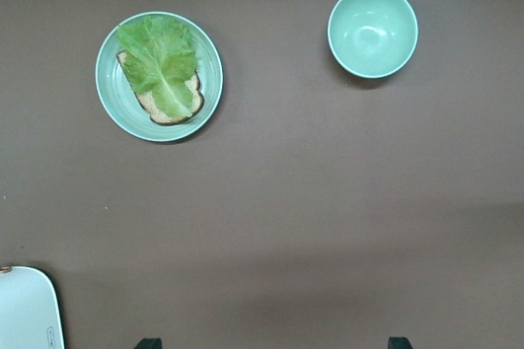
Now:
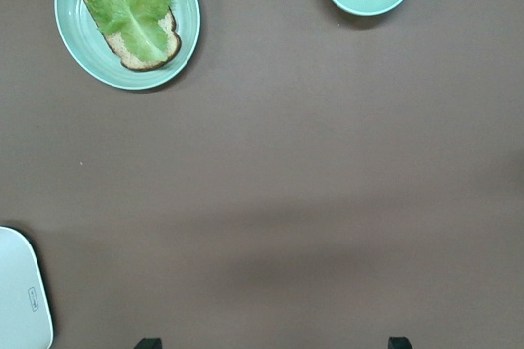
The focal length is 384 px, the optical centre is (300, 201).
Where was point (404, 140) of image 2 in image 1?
[407, 189]
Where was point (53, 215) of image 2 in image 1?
[76, 256]
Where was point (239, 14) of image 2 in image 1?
[257, 76]
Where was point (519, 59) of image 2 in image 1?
[511, 116]
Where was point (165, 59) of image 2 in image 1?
[189, 115]
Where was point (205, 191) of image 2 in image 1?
[221, 235]
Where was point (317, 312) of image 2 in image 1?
out of view
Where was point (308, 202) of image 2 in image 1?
[318, 246]
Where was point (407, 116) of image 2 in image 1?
[410, 167]
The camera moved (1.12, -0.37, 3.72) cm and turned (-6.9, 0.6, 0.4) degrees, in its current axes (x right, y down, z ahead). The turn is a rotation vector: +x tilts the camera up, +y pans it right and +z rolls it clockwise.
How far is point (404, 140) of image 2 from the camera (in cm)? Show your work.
Match in image 1: (407, 189)
Lens distortion: small
Corrected for the turn = (407, 189) rotated by (6.9, -0.6, -0.4) degrees = (404, 142)
Disparity in y = 142 - 140 = 2 px, too small to triangulate
Estimated depth ~ 59.6 cm
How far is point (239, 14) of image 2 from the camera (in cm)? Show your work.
Match in image 1: (257, 76)
Lens distortion: small
Corrected for the turn = (257, 76) rotated by (6.9, -0.6, -0.4) degrees = (250, 23)
Disparity in x = 250 - 239 = 11 px
Pixels from centre = 250 - 300 = -50 px
Depth = (focal length * move right - pixels from centre * move ahead) / disparity = (384 * 1.12 - (-50) * 3.72) / 11 = (430.08 - (-186)) / 11 = 616.08 / 11 = 56.0 cm
